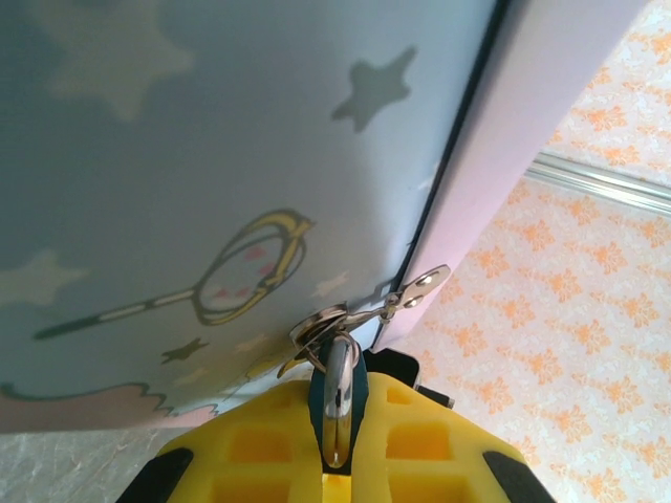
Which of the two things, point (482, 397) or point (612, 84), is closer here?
point (612, 84)

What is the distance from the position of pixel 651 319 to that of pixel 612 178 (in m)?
0.244

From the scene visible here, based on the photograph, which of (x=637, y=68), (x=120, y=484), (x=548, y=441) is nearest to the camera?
(x=120, y=484)

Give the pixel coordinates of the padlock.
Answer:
(358,386)

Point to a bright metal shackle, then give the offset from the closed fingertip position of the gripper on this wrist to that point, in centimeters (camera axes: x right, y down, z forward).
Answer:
[338,403], offset (0.0, -0.9, -2.3)

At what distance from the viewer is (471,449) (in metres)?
0.064

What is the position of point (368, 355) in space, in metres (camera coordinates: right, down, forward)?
(0.020, 0.054, 0.217)

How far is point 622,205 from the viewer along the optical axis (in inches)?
28.52

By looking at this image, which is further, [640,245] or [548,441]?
[640,245]

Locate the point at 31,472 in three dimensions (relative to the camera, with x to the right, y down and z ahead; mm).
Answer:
(-143, 105, 196)

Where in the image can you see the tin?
(210, 157)

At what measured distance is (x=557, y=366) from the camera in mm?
665

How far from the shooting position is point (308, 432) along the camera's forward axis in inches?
2.75

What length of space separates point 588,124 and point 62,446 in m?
0.744

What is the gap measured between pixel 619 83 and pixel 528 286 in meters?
0.328

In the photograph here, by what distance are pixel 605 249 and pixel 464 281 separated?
249 millimetres

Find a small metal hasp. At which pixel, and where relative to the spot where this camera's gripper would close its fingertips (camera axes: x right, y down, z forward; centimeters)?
(320,327), offset (-0.4, -1.7, 0.2)

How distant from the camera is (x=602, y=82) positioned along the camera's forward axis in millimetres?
552

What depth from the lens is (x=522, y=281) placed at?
705 mm

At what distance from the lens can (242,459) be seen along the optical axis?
0.069 m

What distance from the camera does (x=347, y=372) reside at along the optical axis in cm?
7.5
